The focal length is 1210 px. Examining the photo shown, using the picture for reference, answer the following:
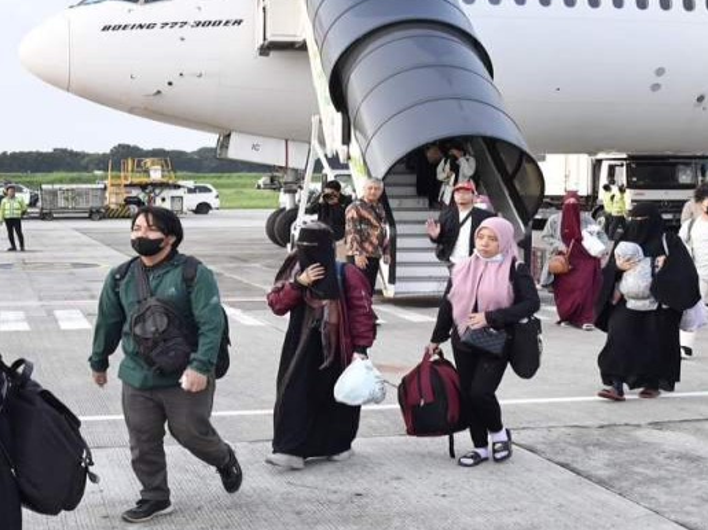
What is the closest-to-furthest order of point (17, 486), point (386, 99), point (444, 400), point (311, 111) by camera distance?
1. point (17, 486)
2. point (444, 400)
3. point (386, 99)
4. point (311, 111)

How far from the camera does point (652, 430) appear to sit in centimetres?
869

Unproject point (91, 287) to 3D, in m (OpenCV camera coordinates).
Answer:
(-4.11, 0.35, 18.74)

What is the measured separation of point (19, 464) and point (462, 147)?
13648 mm

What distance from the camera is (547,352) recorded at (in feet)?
40.4

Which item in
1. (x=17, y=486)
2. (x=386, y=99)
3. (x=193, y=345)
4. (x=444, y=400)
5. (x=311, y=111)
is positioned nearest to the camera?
(x=17, y=486)

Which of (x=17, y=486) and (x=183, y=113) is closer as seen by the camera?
(x=17, y=486)

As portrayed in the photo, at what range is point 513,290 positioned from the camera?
7686mm

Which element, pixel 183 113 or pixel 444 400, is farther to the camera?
pixel 183 113

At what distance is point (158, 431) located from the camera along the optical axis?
6273 mm

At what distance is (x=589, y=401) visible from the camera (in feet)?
32.1

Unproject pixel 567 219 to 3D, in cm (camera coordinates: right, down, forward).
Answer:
(197, -42, 1146)

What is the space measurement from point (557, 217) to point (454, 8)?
6090 mm

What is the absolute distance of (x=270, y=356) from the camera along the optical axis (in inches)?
468

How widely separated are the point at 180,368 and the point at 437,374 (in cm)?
194

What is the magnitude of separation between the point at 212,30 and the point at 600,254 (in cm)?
1017

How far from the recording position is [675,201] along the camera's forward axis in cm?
2423

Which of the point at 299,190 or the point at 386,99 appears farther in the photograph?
the point at 299,190

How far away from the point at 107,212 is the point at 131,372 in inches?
1791

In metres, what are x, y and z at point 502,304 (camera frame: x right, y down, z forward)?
(0.92, 0.25, 7.68)

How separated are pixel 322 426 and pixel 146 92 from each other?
44.7 feet

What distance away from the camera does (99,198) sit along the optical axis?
51.0 m

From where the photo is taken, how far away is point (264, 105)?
20.3 m
